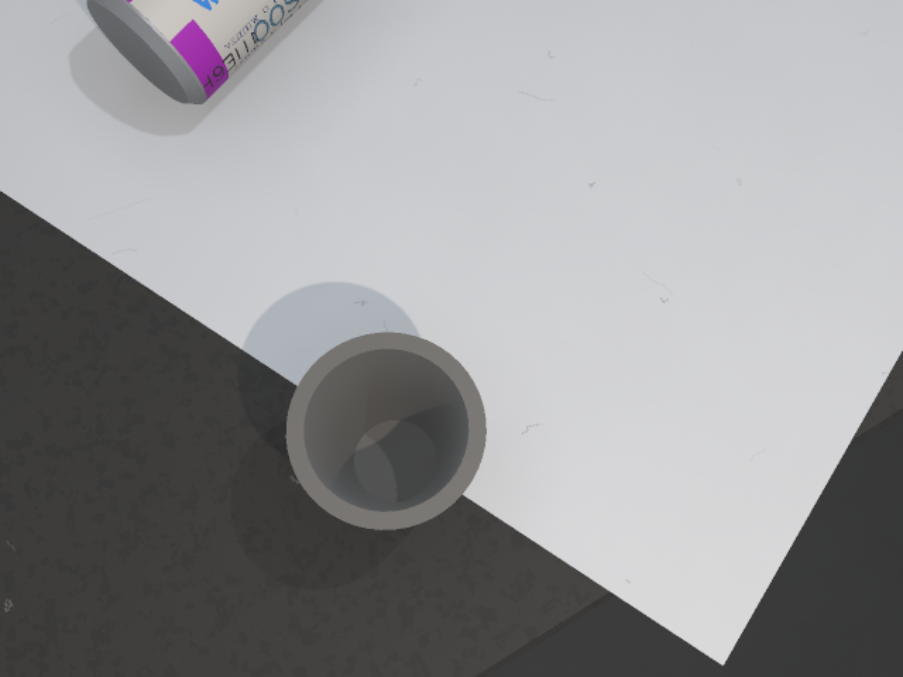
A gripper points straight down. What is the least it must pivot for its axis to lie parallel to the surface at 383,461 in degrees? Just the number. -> 90
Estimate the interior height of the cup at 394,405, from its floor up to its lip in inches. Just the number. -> 2.3
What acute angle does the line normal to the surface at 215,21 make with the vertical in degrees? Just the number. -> 52
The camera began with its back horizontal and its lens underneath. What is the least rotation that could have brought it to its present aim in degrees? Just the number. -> 15
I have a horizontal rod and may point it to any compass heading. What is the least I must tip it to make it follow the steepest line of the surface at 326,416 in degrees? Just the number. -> 81
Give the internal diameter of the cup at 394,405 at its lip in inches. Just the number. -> 1.8
